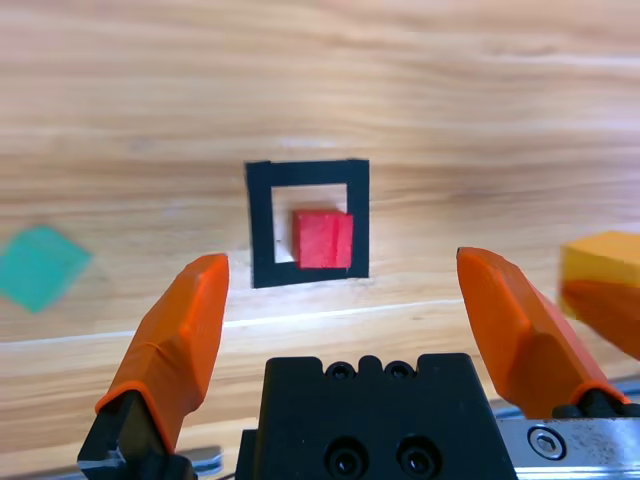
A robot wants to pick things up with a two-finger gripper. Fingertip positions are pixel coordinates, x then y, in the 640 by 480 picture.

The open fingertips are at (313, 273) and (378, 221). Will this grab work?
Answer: No

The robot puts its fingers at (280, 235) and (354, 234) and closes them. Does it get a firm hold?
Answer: Yes

